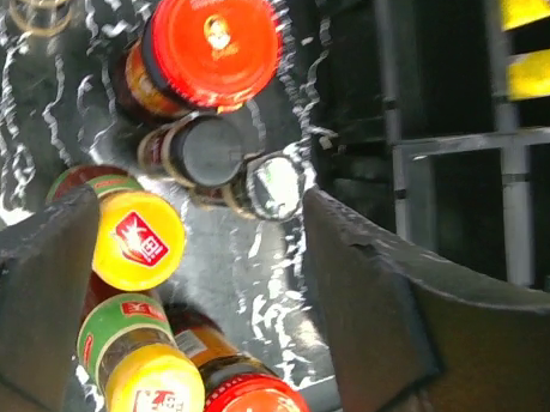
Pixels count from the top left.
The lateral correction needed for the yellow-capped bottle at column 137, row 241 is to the left.
